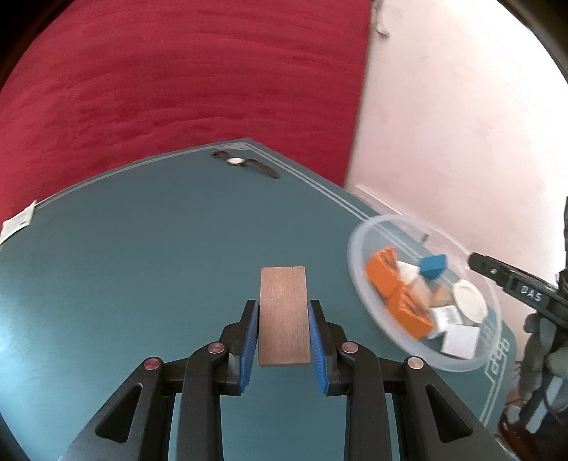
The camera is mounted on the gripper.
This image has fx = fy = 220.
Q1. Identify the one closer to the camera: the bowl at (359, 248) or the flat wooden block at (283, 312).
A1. the flat wooden block

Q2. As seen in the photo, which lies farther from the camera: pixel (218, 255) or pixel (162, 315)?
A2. pixel (218, 255)

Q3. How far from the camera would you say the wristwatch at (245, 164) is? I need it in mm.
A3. about 418 mm

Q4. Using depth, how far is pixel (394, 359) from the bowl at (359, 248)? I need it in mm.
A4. about 115 mm

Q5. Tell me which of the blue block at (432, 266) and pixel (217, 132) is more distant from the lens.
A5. pixel (217, 132)

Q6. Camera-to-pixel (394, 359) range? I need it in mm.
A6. about 160 mm

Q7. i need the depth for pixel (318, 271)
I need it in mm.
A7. about 231 mm

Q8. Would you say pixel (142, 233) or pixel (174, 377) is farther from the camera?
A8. pixel (142, 233)

